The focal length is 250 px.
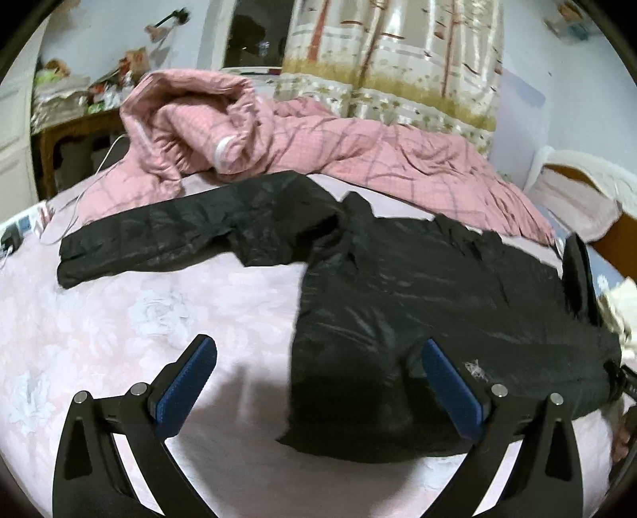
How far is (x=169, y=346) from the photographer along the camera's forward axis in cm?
16.8

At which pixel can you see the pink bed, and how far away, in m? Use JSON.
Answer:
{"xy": [120, 319], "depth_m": 0.169}

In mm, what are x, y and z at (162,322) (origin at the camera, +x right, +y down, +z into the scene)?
(-139, 51, 185)

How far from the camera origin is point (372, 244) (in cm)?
33.5

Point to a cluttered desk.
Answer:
(80,112)

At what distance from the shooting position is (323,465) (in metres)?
0.119

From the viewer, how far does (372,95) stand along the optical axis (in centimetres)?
96.4

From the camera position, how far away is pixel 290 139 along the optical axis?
0.531m

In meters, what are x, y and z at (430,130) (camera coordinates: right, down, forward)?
(0.572, -0.679, 1.001)

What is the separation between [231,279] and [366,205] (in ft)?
0.645

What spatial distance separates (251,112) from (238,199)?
0.170m

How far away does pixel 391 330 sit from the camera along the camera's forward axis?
0.200 m

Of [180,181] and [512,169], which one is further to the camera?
[512,169]

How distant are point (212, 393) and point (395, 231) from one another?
0.348 m

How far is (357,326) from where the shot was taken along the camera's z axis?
0.196 m

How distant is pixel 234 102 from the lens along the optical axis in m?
0.375

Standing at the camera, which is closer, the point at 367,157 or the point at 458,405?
the point at 458,405

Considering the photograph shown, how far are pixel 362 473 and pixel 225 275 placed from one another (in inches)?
8.99

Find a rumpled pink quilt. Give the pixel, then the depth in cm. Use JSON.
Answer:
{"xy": [319, 140], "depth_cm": 55.5}

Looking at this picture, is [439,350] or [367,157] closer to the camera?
[439,350]

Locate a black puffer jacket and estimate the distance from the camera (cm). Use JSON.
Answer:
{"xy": [438, 303], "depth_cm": 25.3}
